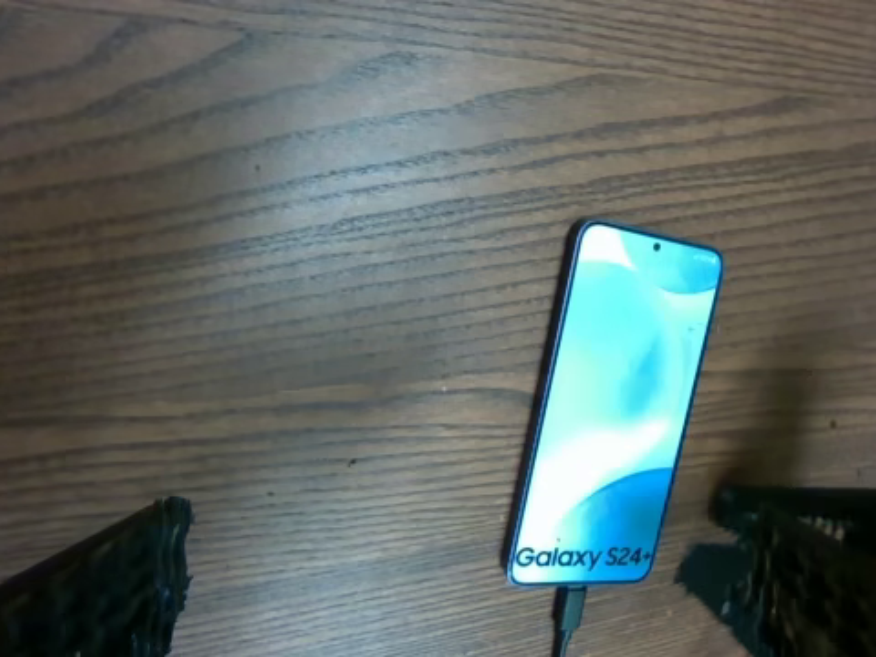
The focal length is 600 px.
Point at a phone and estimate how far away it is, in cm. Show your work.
Location: (643, 276)
Edges: (577, 583), (649, 234)
Apparent span = sqrt((649 - 577)^2 + (583 - 234)^2) = 356 px
Actual span ≈ 15.5 cm
Depth = focal length * actual span / apparent span = 600 * 15.5 / 356 = 26.1 cm
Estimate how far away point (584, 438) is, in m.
0.251
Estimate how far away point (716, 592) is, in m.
0.194
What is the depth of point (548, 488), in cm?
25.0
